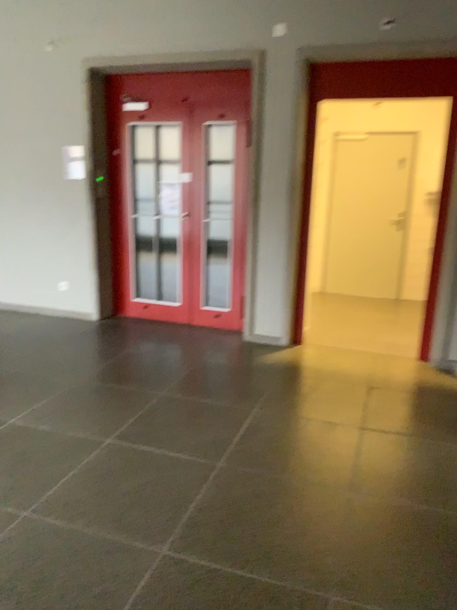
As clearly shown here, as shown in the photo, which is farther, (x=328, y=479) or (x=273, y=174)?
(x=273, y=174)

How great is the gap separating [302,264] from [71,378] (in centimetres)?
216

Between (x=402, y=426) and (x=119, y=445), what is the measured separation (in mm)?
1729

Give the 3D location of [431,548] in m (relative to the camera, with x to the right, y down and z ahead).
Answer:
(0.85, 1.04, 2.12)

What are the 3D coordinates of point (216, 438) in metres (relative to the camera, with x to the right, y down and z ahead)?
(-0.06, 0.81, 2.96)

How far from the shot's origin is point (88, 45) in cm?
464

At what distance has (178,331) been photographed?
4934mm

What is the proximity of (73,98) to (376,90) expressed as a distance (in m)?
2.76

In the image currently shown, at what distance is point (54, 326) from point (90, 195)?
4.35ft

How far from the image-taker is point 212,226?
4.89 meters

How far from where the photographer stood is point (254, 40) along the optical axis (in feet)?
13.6

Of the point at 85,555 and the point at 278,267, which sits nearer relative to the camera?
the point at 85,555

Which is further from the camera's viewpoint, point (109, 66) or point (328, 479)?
point (109, 66)

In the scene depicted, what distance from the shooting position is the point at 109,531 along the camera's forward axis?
7.11 feet

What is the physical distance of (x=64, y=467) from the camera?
2629 mm

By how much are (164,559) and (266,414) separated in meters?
1.39

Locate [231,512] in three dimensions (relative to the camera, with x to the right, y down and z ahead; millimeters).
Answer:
(15, 967, 2301)

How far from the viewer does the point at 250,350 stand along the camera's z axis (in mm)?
4484

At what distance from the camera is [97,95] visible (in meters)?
4.80

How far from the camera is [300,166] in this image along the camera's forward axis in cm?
430

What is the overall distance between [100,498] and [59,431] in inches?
28.8

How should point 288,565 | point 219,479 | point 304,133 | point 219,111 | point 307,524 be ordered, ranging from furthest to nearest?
point 219,111 → point 304,133 → point 219,479 → point 307,524 → point 288,565

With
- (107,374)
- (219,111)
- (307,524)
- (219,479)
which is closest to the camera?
(307,524)
